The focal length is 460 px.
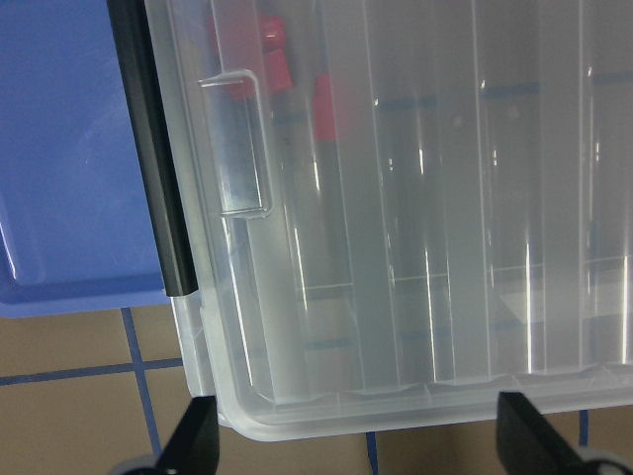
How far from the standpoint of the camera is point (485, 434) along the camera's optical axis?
50.8cm

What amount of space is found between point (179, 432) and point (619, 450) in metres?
0.57

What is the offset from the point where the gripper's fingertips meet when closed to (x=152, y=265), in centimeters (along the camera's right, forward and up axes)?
(-17.9, 29.8, 3.1)

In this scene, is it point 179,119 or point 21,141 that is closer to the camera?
point 179,119

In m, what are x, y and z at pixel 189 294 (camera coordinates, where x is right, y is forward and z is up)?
(-0.081, 0.285, -0.034)

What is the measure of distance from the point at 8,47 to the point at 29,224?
162mm

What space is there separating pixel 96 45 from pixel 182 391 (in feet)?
1.16

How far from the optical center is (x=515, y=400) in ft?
0.45

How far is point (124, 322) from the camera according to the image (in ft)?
1.56

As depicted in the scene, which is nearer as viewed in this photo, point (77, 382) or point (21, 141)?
point (21, 141)

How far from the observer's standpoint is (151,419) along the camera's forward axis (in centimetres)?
50.1

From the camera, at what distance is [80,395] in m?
0.49

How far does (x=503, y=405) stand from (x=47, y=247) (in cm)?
45.5

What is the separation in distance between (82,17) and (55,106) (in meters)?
0.08

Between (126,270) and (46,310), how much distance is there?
0.08 metres

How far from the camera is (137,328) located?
0.48 m

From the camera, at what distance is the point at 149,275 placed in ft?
1.51

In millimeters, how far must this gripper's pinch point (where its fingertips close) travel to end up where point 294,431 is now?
146

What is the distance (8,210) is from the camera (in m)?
0.45

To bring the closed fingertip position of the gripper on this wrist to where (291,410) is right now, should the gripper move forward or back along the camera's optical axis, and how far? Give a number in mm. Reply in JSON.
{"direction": "forward", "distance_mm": 139}

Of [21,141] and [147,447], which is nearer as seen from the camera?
[21,141]

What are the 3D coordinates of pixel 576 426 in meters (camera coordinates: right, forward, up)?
(0.286, 0.509, -0.208)

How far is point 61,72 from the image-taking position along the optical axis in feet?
1.37

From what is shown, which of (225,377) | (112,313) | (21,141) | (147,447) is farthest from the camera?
(147,447)

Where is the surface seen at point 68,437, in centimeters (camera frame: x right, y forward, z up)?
(-27.7, 50.6, -22.0)

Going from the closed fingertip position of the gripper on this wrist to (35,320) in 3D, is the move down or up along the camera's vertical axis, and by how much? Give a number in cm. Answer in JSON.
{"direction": "down", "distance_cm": 2.6}

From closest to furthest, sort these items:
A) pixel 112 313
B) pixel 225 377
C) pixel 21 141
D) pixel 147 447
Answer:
1. pixel 225 377
2. pixel 21 141
3. pixel 112 313
4. pixel 147 447
